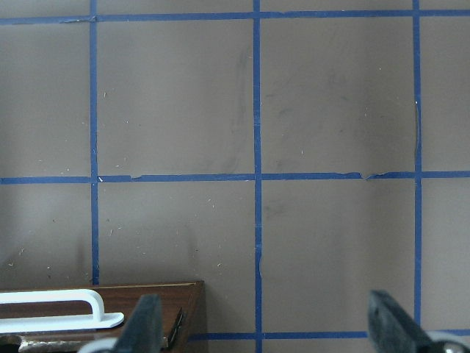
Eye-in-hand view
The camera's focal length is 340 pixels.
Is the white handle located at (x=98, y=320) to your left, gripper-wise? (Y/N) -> Y
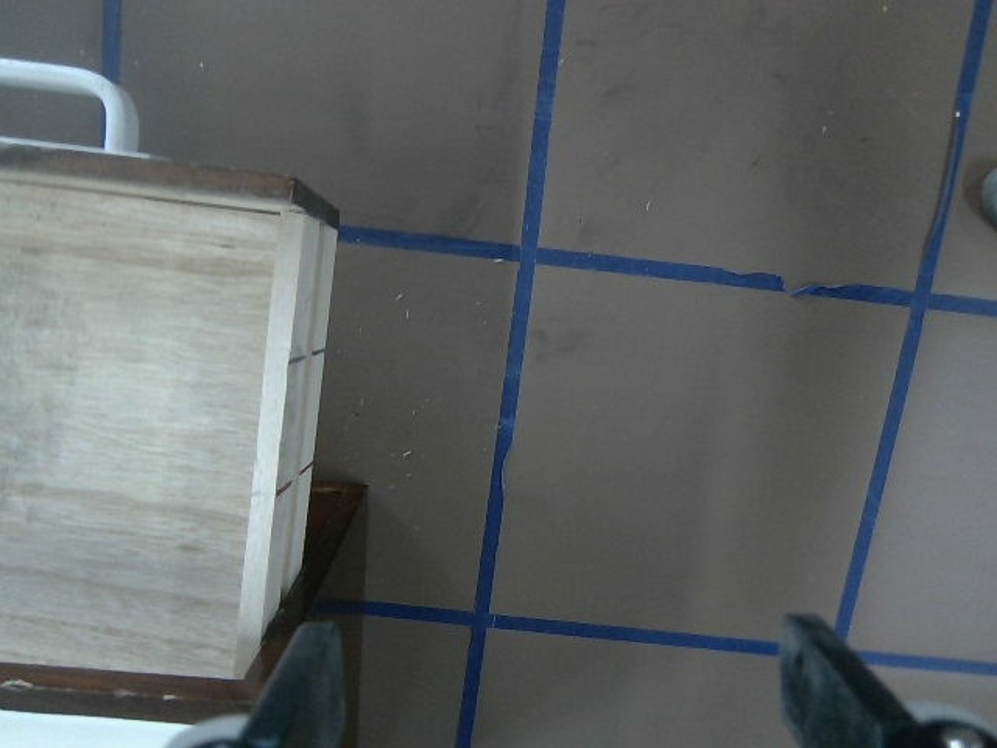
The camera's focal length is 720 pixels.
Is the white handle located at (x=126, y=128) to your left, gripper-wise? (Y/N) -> Y
